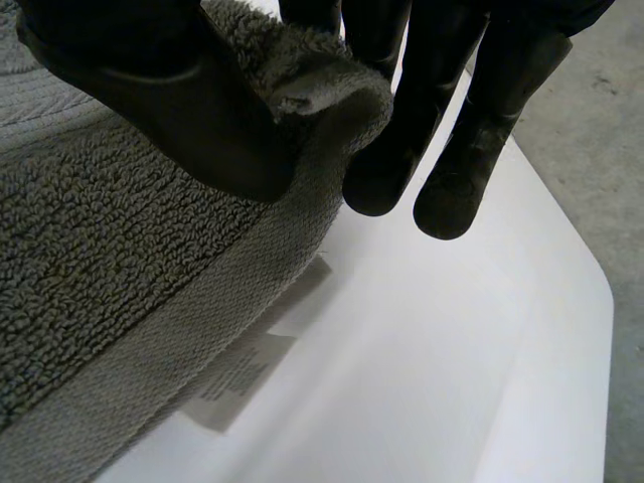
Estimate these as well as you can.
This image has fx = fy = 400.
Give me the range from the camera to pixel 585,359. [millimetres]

378

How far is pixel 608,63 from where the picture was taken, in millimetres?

426

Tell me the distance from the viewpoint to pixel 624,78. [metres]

0.424

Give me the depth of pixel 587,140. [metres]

0.468

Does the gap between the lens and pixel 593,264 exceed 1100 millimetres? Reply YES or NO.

NO

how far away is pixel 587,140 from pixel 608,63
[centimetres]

8.4

